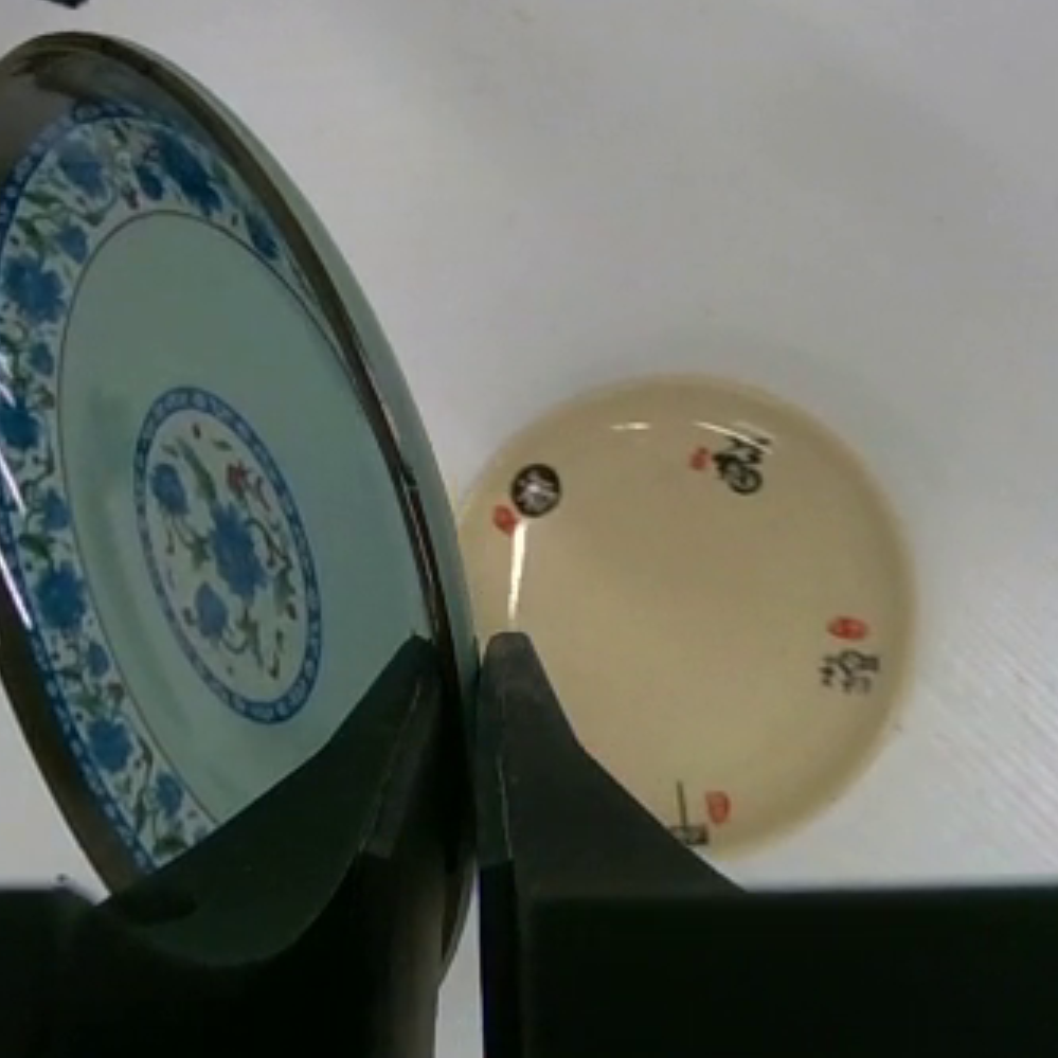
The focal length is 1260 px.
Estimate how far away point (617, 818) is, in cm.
9.0
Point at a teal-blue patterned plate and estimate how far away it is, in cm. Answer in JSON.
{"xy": [176, 462], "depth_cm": 20.0}
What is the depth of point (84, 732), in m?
0.23
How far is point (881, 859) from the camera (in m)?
0.37
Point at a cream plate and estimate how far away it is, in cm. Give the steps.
Pixel: (713, 602)
Opposite edges: (547, 414), (865, 760)
Size in the image = √((865 - 547)² + (760 - 414)²) = 470 px
Real size ≈ 15.1 cm
Depth = focal length · real size / size in the image = 1260 · 15.1 / 470 = 40.5 cm
